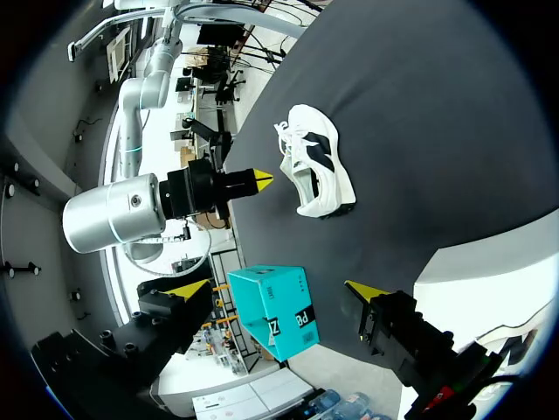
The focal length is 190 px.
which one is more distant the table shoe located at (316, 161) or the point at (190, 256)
The point at (190, 256)
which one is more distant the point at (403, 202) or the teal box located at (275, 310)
The teal box located at (275, 310)
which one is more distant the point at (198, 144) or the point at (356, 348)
The point at (198, 144)
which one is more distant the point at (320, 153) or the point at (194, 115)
The point at (194, 115)
